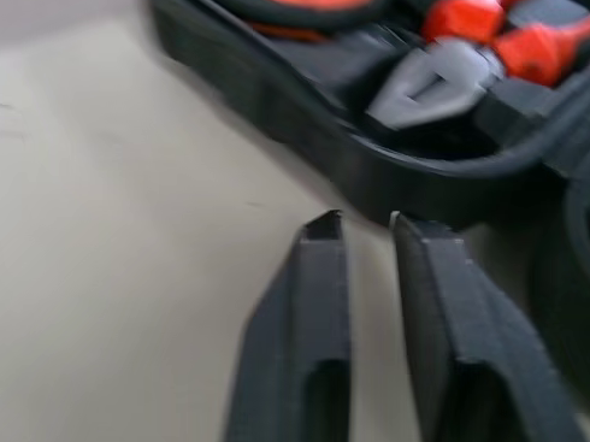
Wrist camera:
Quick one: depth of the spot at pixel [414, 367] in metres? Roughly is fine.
It's about 0.08 m away.
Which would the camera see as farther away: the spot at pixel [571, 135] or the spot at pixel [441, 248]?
The spot at pixel [571, 135] is further away.
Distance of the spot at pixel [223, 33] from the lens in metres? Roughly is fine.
Roughly 0.13 m.
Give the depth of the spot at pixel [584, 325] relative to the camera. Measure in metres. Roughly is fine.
Roughly 0.09 m from the viewpoint.
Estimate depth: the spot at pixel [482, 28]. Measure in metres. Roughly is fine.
I'd say 0.14 m.
